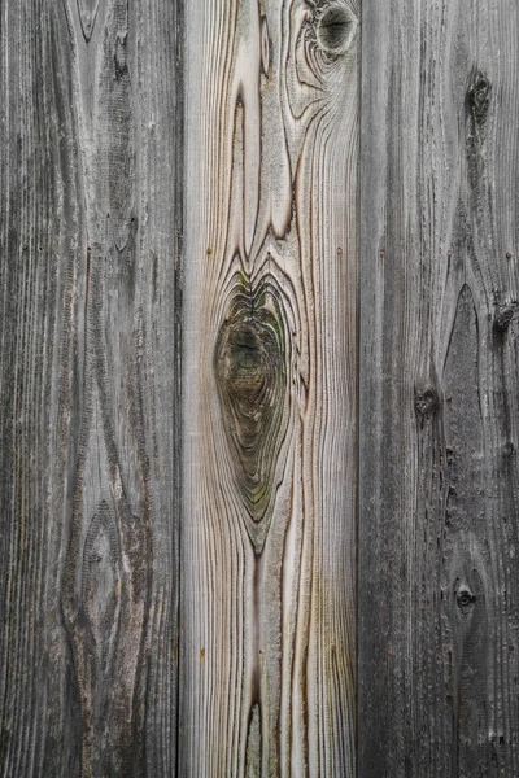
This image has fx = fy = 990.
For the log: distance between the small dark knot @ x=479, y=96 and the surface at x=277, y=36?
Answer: about 0.156 m
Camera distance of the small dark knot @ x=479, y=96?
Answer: about 0.725 m
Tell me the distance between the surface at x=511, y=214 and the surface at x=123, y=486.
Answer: about 0.351 m
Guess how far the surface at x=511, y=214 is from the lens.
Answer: about 0.730 m
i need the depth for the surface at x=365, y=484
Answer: about 0.748 m
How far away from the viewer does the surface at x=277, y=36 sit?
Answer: about 0.735 m
